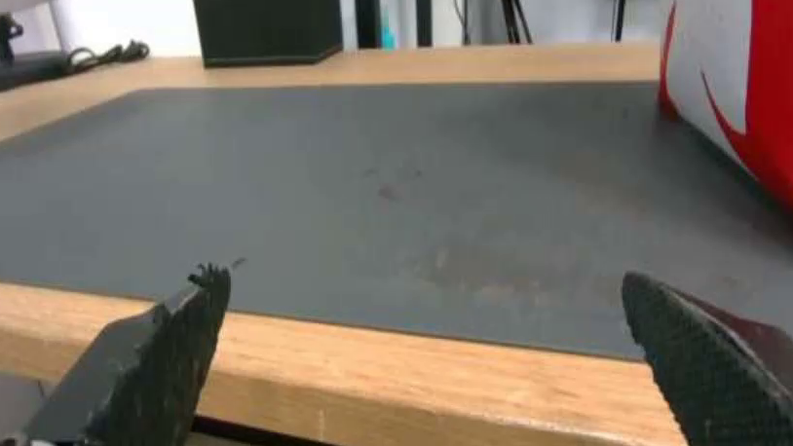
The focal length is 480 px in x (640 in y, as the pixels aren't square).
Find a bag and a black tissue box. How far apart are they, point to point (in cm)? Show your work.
Bag: pixel (757, 5), depth ≈ 22.6 cm
Black tissue box: pixel (280, 19), depth ≈ 71.1 cm
Difference across the image ≈ 39.1 cm
Depth difference = 71.1 - 22.6 = 48.5 cm
Straight-line distance = √(difference across the image² + depth difference²) = √(39.1² + 48.5²) = 62.3 cm
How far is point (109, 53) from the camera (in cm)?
86.3
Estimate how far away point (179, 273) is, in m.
0.27
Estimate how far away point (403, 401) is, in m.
0.18
